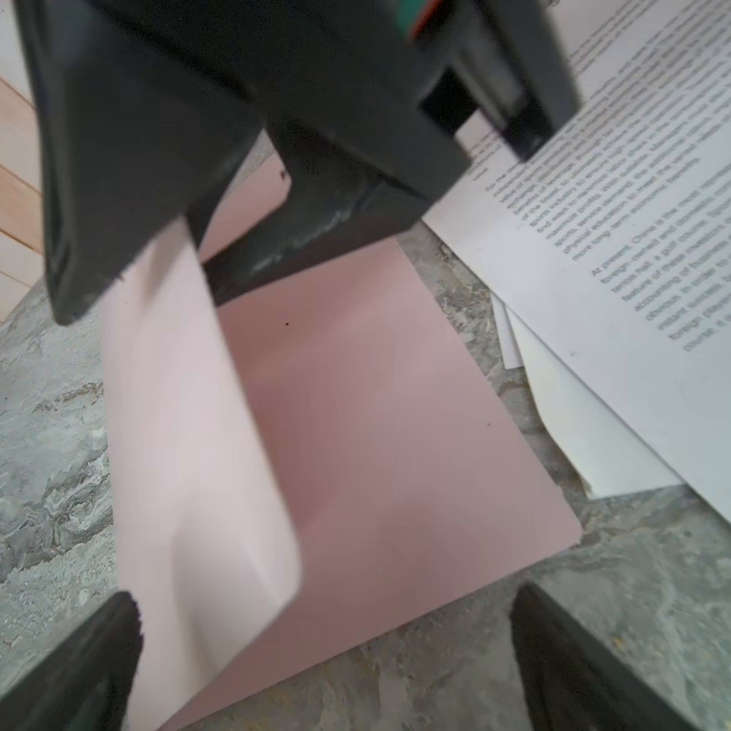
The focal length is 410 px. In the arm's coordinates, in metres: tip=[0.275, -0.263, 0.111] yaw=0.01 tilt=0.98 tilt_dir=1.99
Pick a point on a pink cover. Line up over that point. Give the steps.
Pink cover: pixel (423, 496)
Going straight down, the gripper lands at: (437, 590)
Gap right in the image: about -0.002 m
Gap up in the image: about 0.036 m
Image right, in the arm's axes = (cos(yaw), sin(yaw)) = (cos(0.01), sin(0.01)) = (1.000, 0.010)
Image up, in the arm's axes = (-sin(yaw), cos(yaw)) = (-0.010, 1.000)
Move = gap right * image right + gap up * image up = -0.002 * (1.000, 0.010) + 0.036 * (-0.010, 1.000) = (-0.002, 0.036) m
New position = tip + move = (0.275, -0.263) + (-0.002, 0.036) = (0.273, -0.227) m
Length of the move = sqrt((-0.002)^2 + 0.036^2) = 0.036 m
Lined up before the move (within 0.02 m)? 0.036 >= 0.02, so no
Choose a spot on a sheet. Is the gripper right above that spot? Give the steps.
Sheet: pixel (699, 247)
Going straight down, the gripper lands at: (437, 590)
Gap right in the image: about 0.118 m
Gap up in the image: about 0.117 m
Image right, in the arm's axes = (cos(yaw), sin(yaw)) = (cos(0.01), sin(0.01)) = (1.000, 0.010)
Image up, in the arm's axes = (-sin(yaw), cos(yaw)) = (-0.010, 1.000)
Move = gap right * image right + gap up * image up = 0.118 * (1.000, 0.010) + 0.117 * (-0.010, 1.000) = (0.117, 0.118) m
New position = tip + move = (0.275, -0.263) + (0.117, 0.118) = (0.392, -0.145) m
Length of the move = sqrt(0.117^2 + 0.118^2) = 0.166 m
Lined up (within 0.02 m)? 0.166 >= 0.02, so no
